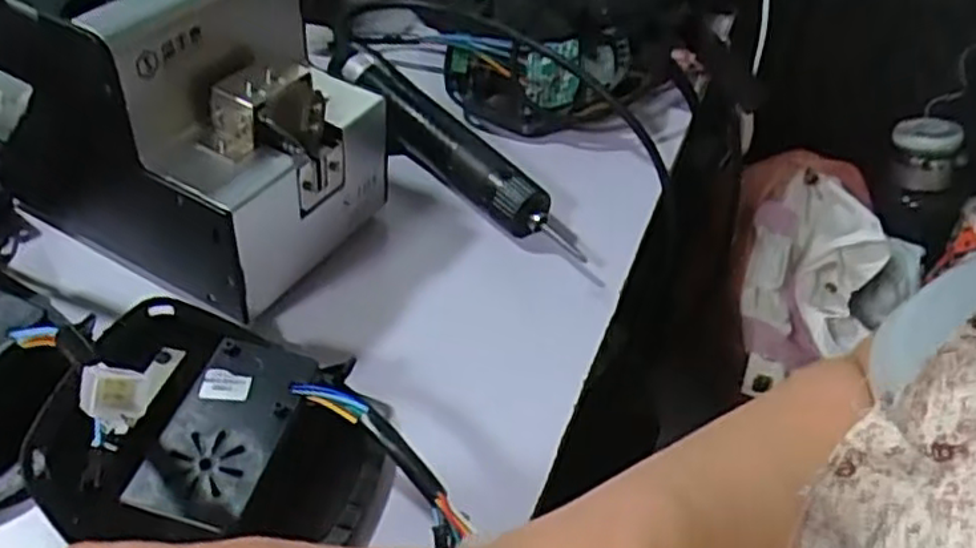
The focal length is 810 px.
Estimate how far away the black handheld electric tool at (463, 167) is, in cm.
52.1
